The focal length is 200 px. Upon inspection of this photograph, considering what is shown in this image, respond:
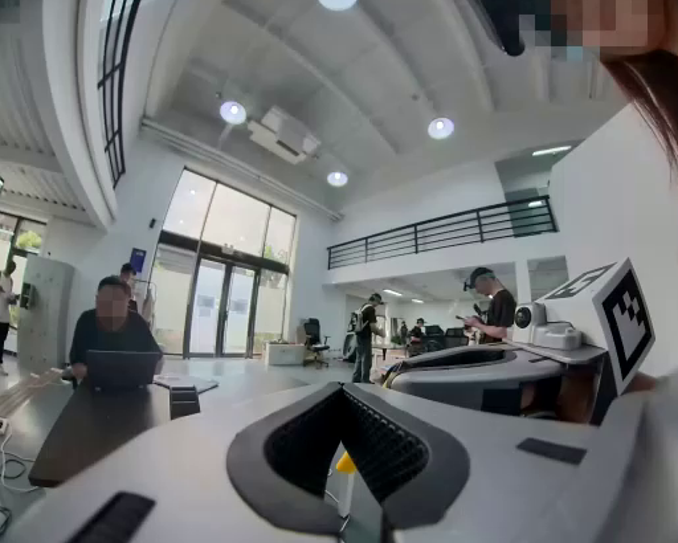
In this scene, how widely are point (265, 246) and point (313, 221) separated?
180.2 cm

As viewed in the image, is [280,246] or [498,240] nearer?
[498,240]

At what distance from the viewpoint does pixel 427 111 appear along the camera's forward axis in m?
3.752

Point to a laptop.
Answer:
(123, 371)

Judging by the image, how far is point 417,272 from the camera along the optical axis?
4367 mm

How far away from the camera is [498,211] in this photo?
11.326ft

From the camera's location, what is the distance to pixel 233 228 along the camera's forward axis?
4.605 m

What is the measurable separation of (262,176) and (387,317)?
6.706 meters

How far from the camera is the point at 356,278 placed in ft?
17.984

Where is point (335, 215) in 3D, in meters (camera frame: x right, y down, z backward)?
(-0.106, -1.825, -6.365)

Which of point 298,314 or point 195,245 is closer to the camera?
point 195,245

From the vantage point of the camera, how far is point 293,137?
379.7 cm

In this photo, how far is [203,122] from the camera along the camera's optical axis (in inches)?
142.61

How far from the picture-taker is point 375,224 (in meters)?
5.497

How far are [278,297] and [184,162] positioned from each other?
13.241 ft

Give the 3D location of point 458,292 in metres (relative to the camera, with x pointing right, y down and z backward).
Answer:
(3.817, 0.614, -5.783)

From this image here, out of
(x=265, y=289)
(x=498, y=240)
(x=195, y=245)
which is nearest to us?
(x=498, y=240)

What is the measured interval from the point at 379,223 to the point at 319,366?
4.086 metres
